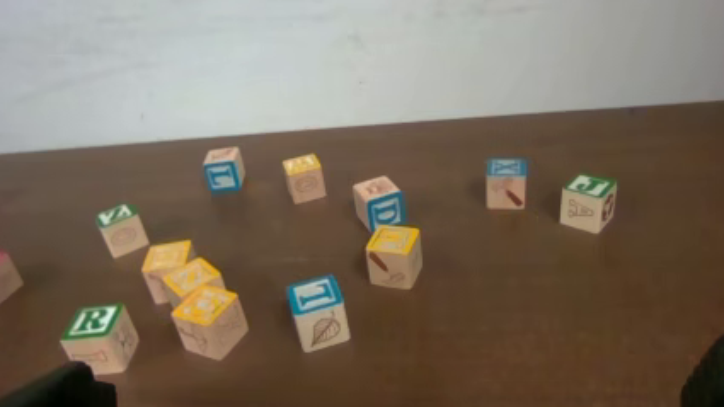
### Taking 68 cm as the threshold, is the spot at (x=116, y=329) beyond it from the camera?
nope

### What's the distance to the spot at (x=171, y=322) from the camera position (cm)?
about 38.2 cm

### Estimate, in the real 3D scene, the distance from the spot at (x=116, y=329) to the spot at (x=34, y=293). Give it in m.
about 0.139 m

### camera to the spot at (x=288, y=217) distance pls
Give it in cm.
about 48.6 cm

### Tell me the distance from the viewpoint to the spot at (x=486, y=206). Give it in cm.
about 46.1 cm

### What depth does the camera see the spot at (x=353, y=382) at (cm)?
about 31.7 cm

